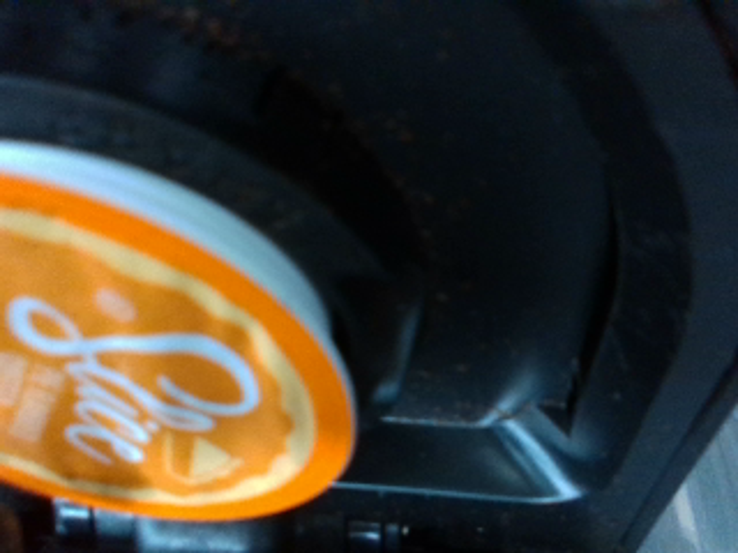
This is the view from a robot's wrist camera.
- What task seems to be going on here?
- A drink pod seems to be being put into or taken out of a dark machine.
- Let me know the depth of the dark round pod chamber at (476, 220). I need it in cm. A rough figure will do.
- The dark round pod chamber at (476, 220) sits about 6 cm away.
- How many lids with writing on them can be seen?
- There is one lid with writing on it.
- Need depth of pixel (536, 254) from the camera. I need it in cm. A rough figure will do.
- It's about 7 cm away.
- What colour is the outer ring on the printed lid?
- The outer ring on the lid is orange.
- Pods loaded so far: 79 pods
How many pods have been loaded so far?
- 79 pods
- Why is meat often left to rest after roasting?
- Resting lets the juices settle so the meat stays moist when it is cut.
